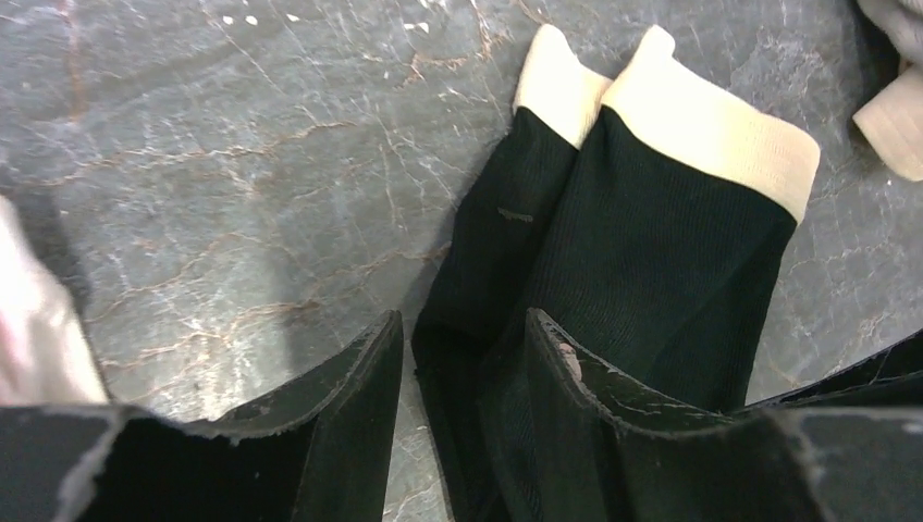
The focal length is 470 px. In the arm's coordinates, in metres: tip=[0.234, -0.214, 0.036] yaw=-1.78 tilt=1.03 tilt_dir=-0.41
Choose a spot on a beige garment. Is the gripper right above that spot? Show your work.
Beige garment: at (889, 119)
Spot straight below the gripper: (448, 320)
Gap right in the picture ~ 0.225 m
Gap up in the picture ~ 0.099 m
Picture right, in the arm's axes = (cos(yaw), sin(yaw)) = (cos(-1.78), sin(-1.78)) = (-0.208, -0.978)
Picture up, in the arm's axes = (-sin(yaw), cos(yaw)) = (0.978, -0.208)
Move = gap right * picture right + gap up * picture up = 0.225 * (-0.208, -0.978) + 0.099 * (0.978, -0.208) = (0.050, -0.241) m
Target = tip + move = (0.234, -0.214) + (0.050, -0.241) = (0.284, -0.455) m
Distance to move = sqrt(0.050**2 + (-0.241)**2) = 0.246 m
Lined up (within 0.02 m)? 0.246 >= 0.02, so no
